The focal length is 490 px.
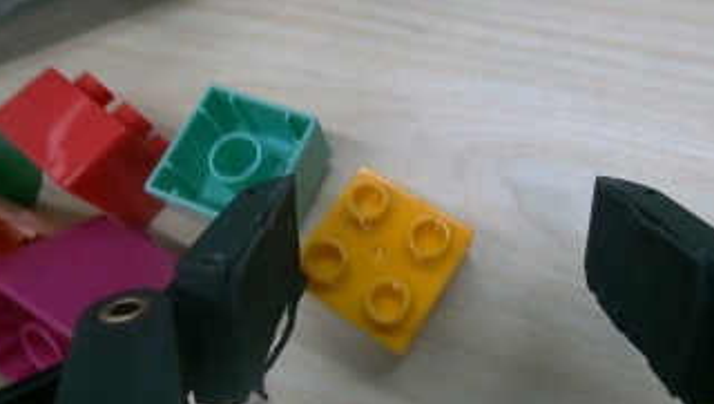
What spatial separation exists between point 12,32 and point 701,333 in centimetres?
19.3

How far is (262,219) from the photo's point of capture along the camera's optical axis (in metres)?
0.08

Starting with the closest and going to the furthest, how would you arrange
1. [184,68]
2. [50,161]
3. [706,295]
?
[706,295] → [50,161] → [184,68]

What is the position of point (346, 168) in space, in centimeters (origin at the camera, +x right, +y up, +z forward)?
(-0.2, 1.0, 13.9)

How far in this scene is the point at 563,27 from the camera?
0.14 meters

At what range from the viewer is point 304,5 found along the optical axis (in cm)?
16.3

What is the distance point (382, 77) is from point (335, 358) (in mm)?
82

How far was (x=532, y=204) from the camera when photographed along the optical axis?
127 mm

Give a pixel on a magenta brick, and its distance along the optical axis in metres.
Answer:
(56,282), 0.108 metres

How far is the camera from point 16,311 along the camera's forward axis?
11.5cm

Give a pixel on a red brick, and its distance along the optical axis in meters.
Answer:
[79,137], 0.117 meters

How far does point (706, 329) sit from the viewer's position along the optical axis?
6.1cm

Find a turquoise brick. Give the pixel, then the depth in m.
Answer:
(242,152), 0.126 m

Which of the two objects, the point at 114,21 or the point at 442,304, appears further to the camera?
the point at 114,21

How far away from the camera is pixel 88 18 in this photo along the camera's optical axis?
0.16 meters

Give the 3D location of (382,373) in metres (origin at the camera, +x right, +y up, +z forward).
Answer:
(0.006, -0.041, 0.118)

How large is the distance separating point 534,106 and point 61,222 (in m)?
0.14

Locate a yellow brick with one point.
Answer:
(387, 257)

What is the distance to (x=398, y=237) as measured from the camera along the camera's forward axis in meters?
0.11
